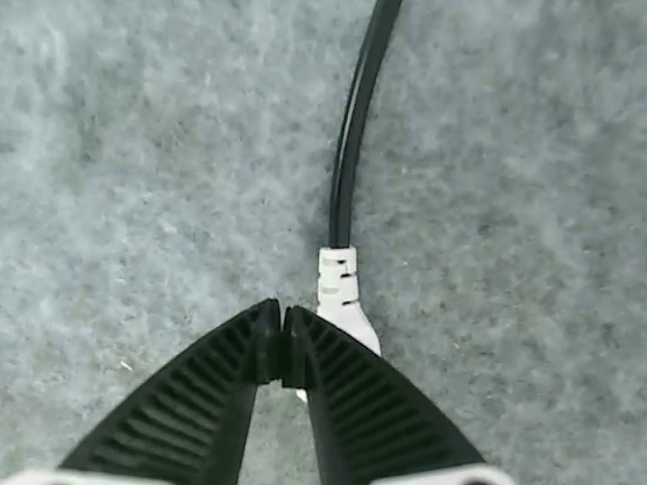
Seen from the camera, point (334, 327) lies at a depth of 12 cm.
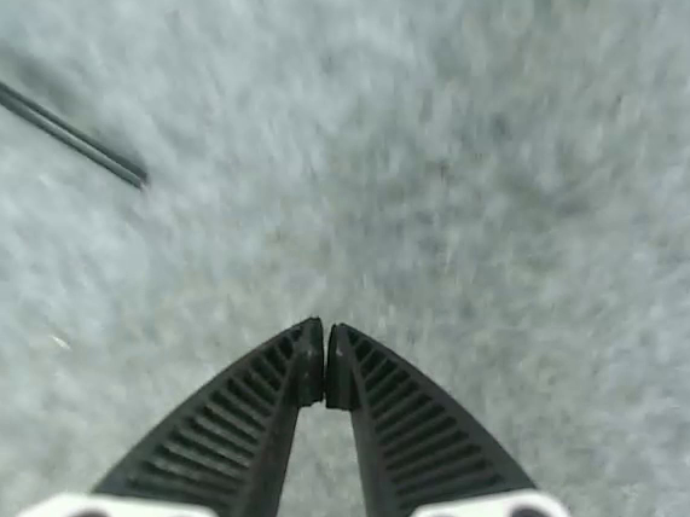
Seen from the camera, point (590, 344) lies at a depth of 16 cm.
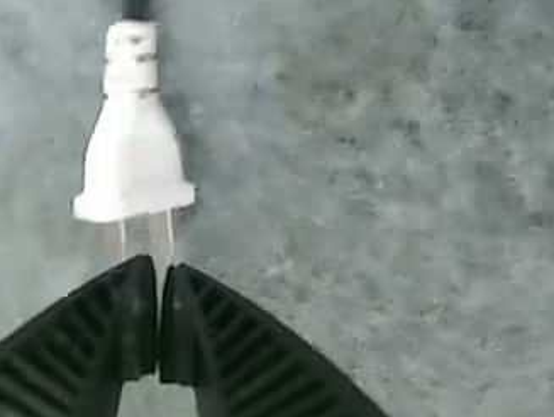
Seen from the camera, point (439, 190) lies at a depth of 18 cm.
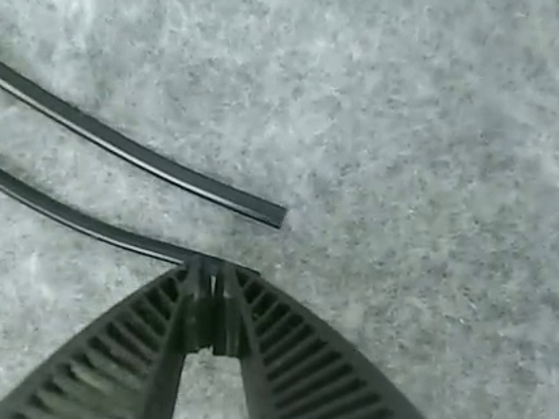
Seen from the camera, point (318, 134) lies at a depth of 15 cm.
